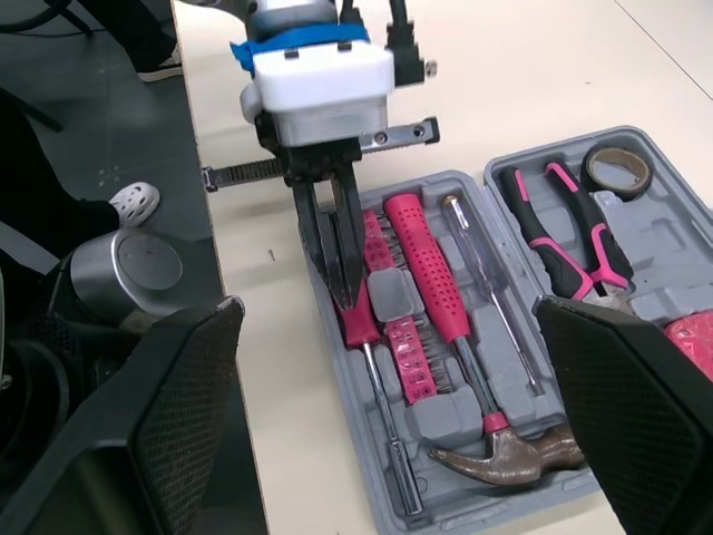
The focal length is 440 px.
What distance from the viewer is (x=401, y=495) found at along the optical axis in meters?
0.215

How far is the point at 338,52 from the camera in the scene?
0.489 ft

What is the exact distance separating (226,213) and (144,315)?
0.338ft

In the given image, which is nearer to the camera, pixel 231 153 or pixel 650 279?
pixel 650 279

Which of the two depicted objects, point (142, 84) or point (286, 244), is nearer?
point (286, 244)

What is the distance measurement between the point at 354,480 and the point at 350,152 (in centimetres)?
16.8

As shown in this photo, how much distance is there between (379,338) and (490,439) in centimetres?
7.8

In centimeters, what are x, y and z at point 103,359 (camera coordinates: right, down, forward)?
(-16.5, 5.8, 27.9)

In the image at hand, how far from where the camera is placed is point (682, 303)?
241 mm

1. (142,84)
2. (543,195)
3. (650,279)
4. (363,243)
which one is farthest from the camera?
(142,84)

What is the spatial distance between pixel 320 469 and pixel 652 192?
0.889 ft

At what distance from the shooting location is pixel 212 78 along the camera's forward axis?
0.371m

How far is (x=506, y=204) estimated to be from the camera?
28.4 cm

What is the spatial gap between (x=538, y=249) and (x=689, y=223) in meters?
0.099

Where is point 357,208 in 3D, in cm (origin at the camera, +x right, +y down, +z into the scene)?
(-0.1, -3.0, 21.9)

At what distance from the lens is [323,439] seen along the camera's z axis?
0.239 metres

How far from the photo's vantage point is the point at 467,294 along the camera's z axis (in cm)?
26.4

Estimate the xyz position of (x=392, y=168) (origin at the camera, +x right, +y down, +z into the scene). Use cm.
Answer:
(2.5, -7.4, 32.0)

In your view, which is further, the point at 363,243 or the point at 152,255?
the point at 152,255

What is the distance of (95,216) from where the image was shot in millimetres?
955

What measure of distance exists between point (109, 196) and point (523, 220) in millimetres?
1191

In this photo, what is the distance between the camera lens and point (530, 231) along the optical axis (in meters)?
0.267

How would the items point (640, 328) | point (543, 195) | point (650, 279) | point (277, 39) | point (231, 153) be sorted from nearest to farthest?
point (640, 328) < point (277, 39) < point (650, 279) < point (543, 195) < point (231, 153)
